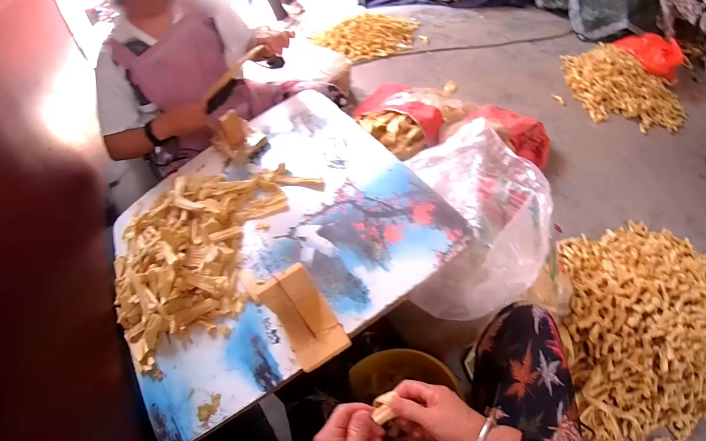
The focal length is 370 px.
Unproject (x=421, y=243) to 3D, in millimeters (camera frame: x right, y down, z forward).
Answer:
(99, 33, 530)

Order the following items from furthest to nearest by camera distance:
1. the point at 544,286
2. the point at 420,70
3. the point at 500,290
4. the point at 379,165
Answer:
the point at 420,70 → the point at 544,286 → the point at 379,165 → the point at 500,290

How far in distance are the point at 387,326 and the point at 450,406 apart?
579mm

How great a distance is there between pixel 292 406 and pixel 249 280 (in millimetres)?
227

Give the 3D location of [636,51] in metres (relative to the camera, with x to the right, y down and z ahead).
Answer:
(1.257, -0.810, 1.198)

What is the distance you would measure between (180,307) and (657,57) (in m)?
1.86

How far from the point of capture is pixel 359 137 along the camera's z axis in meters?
0.71

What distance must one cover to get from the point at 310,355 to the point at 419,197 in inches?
11.69

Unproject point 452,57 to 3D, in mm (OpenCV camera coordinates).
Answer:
(435, -757, 1549)

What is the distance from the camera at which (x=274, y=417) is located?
0.92 meters

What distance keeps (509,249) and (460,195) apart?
0.447 feet

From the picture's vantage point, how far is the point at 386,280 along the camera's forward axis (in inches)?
20.14

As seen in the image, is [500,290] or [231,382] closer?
[231,382]

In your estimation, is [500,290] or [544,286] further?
[544,286]

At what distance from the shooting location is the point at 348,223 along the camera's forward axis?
0.58m

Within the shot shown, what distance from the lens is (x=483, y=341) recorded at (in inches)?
22.03

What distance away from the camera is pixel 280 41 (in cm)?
74.8

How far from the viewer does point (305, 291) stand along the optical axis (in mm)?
493

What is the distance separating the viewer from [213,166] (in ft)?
2.49

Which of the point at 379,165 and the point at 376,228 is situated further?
the point at 379,165

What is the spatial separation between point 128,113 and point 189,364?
629mm

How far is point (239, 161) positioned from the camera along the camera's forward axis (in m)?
0.75

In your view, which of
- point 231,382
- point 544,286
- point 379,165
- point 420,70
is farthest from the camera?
point 420,70
